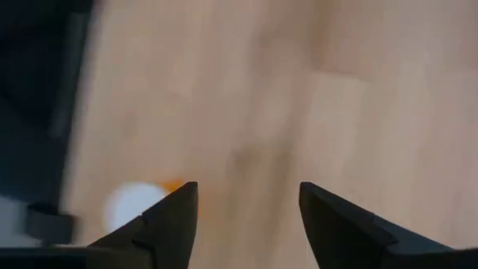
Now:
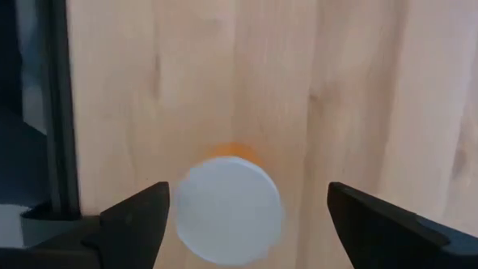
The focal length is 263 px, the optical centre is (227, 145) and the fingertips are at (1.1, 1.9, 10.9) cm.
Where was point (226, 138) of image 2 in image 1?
[172, 176]
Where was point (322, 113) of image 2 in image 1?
[239, 166]
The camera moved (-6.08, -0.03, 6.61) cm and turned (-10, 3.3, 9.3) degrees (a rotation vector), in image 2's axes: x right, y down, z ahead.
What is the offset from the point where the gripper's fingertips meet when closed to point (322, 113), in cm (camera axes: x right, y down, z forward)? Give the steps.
Match in image 1: (239, 166)
Lens distortion: small
Corrected for the turn = (239, 166) rotated by (10, -3.3, -9.3) degrees = (223, 119)
Shift in x = 223 - 322 = -99 px
Pixels from centre = 223 - 227 = -4 px
Depth = (focal length * move right - pixels from centre * move ahead) / shift = (263 * (-6.08) - (-4) * 6.61) / (-99) = (-1599.04 - (-26.44)) / (-99) = -1572.6 / (-99) = 15.9 cm
Right of the camera = (x - centre x) * depth / focal length = (322 - 227) * 15.9 / 263 = 5.7 cm
Down from the camera = (y - centre y) * depth / focal length = (113 - 145) * 15.9 / 263 = -1.9 cm
From the fingertips = (right, down, depth) - fingertips = (5.7, -1.9, 15.9) - (1.1, 1.9, 10.9) = (4.6, -3.8, 5.0) cm
Between the fingers? no
